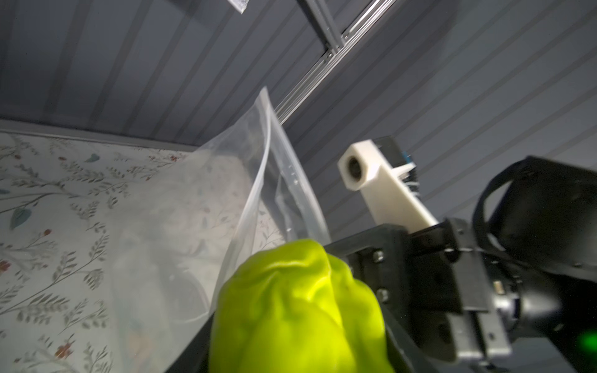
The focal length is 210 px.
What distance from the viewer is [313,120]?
2.197 ft

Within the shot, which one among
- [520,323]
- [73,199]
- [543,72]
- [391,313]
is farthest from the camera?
[543,72]

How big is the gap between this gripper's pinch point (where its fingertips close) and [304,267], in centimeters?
3.3

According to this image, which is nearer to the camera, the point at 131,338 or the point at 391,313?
the point at 391,313

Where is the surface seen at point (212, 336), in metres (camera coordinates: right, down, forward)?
(-0.027, 0.044, 0.065)

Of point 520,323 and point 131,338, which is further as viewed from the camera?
point 131,338

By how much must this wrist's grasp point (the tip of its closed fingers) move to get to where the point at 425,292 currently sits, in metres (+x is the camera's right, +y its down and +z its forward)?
(0.073, 0.006, 0.025)

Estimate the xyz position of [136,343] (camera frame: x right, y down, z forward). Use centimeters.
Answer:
(-21.9, 19.8, 28.1)

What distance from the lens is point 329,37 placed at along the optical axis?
0.543m

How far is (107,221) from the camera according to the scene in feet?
1.101

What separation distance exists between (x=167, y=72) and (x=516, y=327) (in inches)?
22.34

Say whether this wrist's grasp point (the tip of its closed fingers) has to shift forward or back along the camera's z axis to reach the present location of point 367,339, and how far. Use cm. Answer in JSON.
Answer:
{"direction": "back", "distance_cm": 2.9}

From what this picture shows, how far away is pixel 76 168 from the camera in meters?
0.345

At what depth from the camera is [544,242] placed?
0.425ft

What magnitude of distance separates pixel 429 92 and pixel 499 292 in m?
0.521

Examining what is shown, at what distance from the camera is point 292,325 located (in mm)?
59

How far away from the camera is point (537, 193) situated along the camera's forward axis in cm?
13.4

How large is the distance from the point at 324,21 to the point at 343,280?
1.907 feet

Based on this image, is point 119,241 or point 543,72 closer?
point 119,241

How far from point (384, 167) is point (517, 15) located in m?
0.593

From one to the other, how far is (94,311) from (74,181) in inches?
7.71

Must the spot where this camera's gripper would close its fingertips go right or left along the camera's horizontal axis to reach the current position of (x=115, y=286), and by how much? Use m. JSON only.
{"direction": "left", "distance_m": 0.261}

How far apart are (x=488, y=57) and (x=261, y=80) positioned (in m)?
0.538

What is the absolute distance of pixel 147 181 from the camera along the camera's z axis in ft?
1.373

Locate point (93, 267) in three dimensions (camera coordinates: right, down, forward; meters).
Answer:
(-0.287, 0.106, 0.292)

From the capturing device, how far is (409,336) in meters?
0.073

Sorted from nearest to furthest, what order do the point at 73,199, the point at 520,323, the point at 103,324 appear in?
the point at 520,323
the point at 103,324
the point at 73,199
